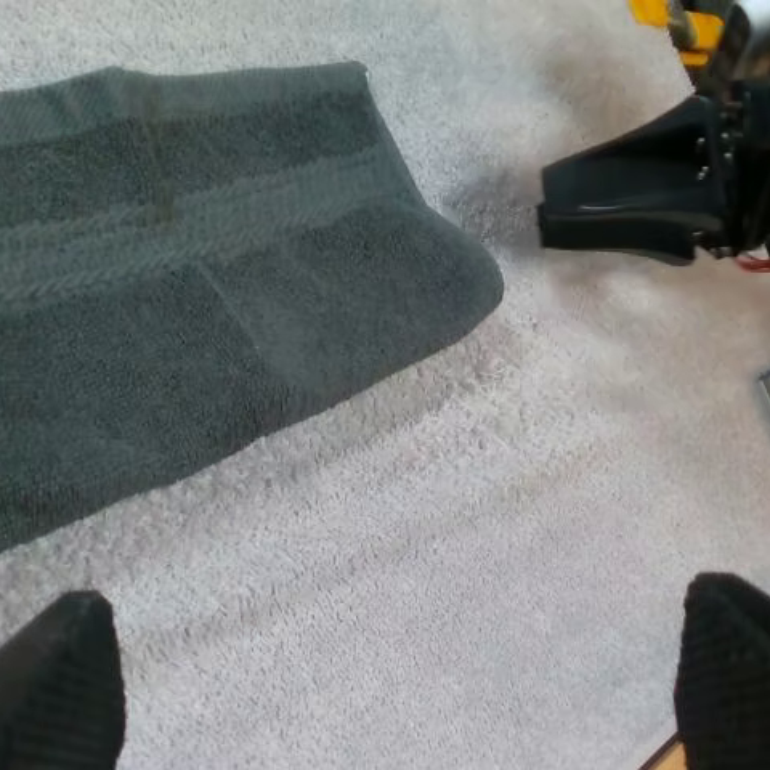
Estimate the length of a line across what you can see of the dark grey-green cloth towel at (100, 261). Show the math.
True size ~ 14.2 cm
Opposite edges: (40, 89), (176, 478)
Size in the image = sqrt((176 - 40)**2 + (478 - 89)**2) = 412 px
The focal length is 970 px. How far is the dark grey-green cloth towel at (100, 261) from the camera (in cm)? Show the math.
Depth = focal length * true size / size in the image = 970 * 14.2 / 412 = 33.4 cm
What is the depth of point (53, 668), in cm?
8.2
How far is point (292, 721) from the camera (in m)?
0.32
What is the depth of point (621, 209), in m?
0.41
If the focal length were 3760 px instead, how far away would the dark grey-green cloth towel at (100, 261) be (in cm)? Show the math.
Depth = focal length * true size / size in the image = 3760 * 14.2 / 412 = 129.6 cm
